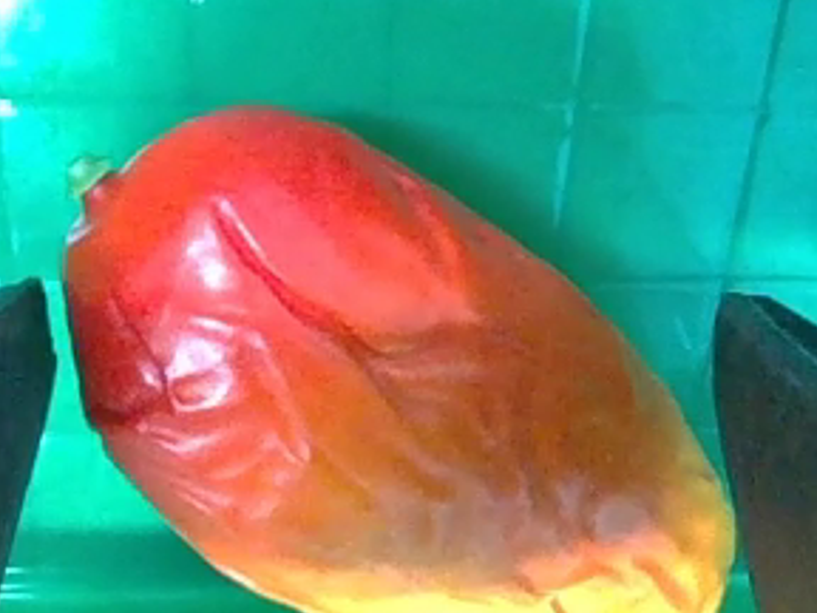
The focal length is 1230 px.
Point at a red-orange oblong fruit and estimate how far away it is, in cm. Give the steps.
Location: (378, 410)
Endpoints: (275, 600), (514, 242)
Apparent size = sqrt((514 - 275)^2 + (600 - 242)^2) = 430 px
Actual size ≈ 4.8 cm
Distance from the camera = focal length * actual size / apparent size = 1230 * 4.8 / 430 = 13.7 cm
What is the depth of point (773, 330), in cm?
12.5
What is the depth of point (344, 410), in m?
0.130
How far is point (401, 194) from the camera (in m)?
0.138
